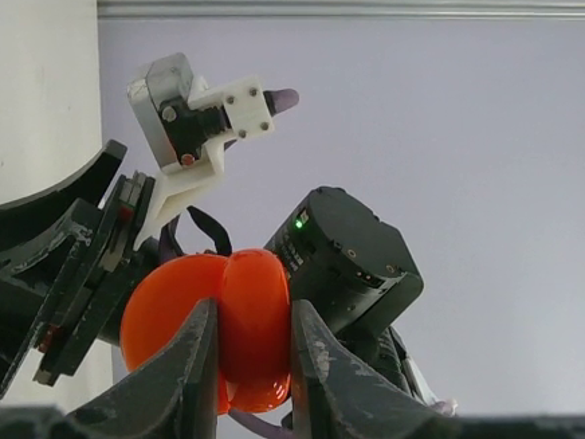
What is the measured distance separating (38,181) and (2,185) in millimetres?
91

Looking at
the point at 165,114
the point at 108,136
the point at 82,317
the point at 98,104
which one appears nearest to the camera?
the point at 165,114

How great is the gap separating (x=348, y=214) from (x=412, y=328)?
0.733 metres

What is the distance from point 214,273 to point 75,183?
0.131 m

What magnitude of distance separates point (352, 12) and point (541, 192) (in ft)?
1.512

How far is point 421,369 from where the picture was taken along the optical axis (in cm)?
92.3

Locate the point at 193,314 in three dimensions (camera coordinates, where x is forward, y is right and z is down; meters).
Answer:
(0.125, -0.024, 0.023)

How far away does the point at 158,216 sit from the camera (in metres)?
0.217

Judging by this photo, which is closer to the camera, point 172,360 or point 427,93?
point 172,360

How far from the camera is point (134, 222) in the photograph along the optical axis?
22.0cm

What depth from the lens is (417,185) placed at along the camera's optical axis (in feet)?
3.037

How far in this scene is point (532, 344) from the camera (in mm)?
953

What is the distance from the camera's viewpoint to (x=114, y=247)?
20.6 cm

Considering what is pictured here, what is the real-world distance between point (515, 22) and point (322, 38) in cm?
34.9

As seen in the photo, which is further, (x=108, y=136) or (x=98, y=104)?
(x=108, y=136)

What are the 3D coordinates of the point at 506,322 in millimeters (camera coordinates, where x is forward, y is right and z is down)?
(947, 381, 185)

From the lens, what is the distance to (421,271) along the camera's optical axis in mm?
925

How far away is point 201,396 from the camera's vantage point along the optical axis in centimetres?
9.8

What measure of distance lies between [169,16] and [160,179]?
2.424ft

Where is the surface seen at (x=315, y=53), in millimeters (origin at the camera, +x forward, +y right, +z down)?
(901, 39, -281)

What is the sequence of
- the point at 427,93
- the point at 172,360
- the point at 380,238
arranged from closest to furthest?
the point at 172,360, the point at 380,238, the point at 427,93

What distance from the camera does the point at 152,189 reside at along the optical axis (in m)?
0.244

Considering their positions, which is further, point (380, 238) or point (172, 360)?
point (380, 238)
